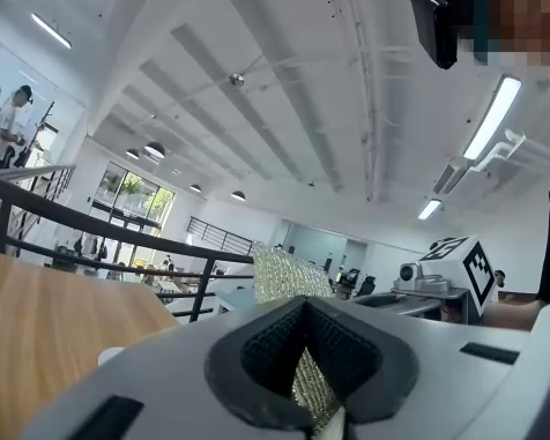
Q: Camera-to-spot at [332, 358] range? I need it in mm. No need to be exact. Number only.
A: 76
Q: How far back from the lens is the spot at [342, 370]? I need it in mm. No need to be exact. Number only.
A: 67
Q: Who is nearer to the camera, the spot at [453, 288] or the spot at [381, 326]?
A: spot at [381, 326]
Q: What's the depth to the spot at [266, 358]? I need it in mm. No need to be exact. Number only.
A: 71
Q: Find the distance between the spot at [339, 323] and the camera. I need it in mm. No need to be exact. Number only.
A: 70
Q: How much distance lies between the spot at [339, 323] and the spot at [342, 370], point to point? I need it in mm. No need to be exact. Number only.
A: 27
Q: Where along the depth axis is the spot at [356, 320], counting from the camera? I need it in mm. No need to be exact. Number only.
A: 69
